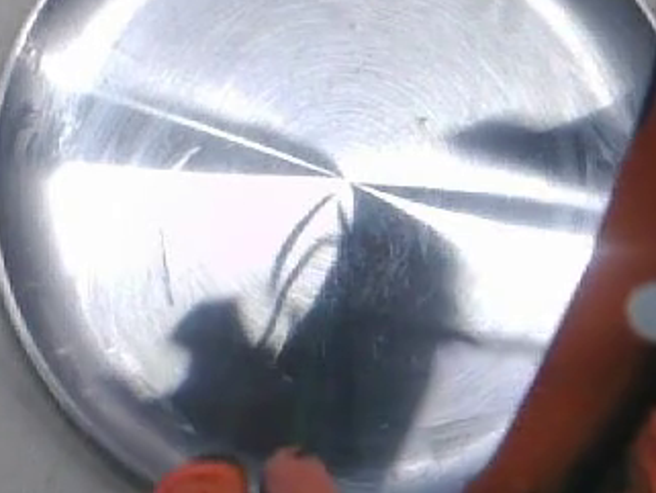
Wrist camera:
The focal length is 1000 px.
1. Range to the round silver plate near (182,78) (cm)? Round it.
38 cm
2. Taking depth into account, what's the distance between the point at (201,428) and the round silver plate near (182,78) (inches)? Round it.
5 in
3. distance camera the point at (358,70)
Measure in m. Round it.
0.39 m
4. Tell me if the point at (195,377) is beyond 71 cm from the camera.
no
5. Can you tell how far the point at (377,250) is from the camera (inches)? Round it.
15 in
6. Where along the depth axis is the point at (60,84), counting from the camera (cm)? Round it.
37 cm
